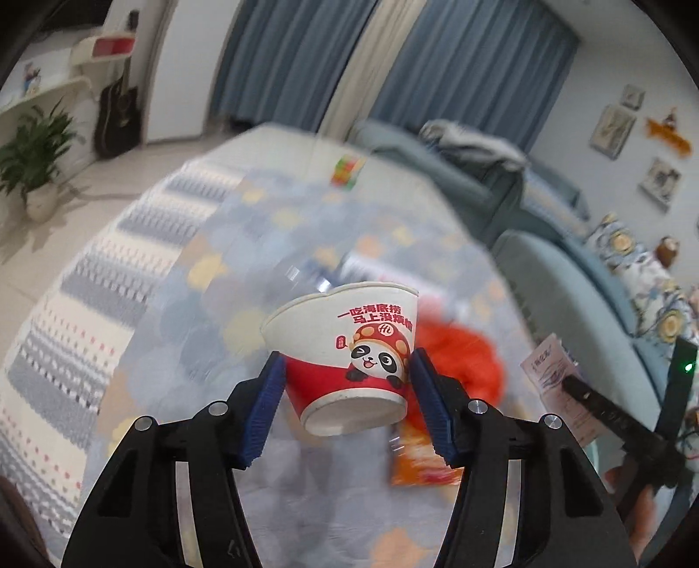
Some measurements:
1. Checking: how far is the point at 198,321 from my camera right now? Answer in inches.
8.5 in
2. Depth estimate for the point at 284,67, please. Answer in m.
1.425 m
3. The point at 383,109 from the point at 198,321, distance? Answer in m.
2.116 m
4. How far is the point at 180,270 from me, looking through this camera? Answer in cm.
24.7 cm
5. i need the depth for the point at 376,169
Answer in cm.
80.8 cm
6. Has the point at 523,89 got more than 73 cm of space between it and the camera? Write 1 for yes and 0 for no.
1
